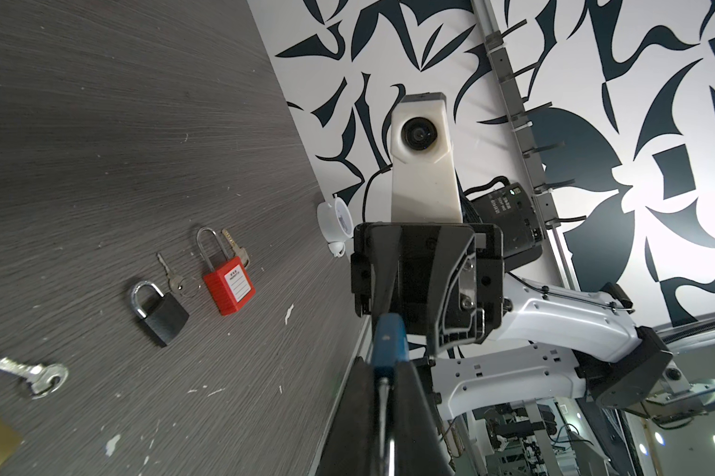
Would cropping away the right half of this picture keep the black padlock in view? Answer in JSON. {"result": "yes"}
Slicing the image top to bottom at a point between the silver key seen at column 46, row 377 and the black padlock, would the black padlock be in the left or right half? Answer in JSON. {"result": "right"}
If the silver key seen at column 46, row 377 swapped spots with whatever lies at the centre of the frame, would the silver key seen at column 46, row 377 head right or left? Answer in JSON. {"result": "right"}
